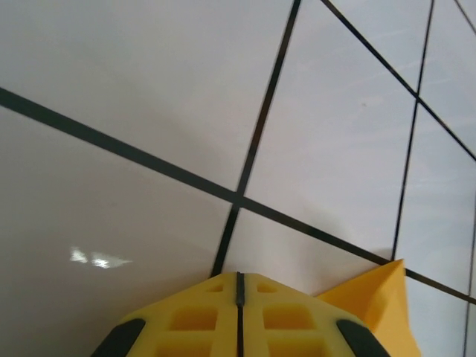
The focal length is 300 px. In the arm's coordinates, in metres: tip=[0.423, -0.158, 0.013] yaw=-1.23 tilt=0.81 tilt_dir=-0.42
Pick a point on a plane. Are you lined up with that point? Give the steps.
Plane: at (381, 297)
Going straight down, the gripper lands at: (233, 284)
Error right in the image ≈ 0.065 m
Error up in the image ≈ -0.012 m
Image right, in the arm's axes = (cos(yaw), sin(yaw)) = (cos(-1.23), sin(-1.23)) = (0.334, -0.942)
Image up, in the arm's axes = (-sin(yaw), cos(yaw)) = (0.942, 0.334)
Move = error right * image right + error up * image up = 0.065 * (0.334, -0.942) + (-0.012) * (0.942, 0.334) = (0.010, -0.065) m
Goal = tip + move = (0.423, -0.158) + (0.010, -0.065) = (0.433, -0.223) m
Length of the move = sqrt(0.010^2 + (-0.065)^2) = 0.066 m
Lined up (within 0.02 m)? 0.066 >= 0.02, so no
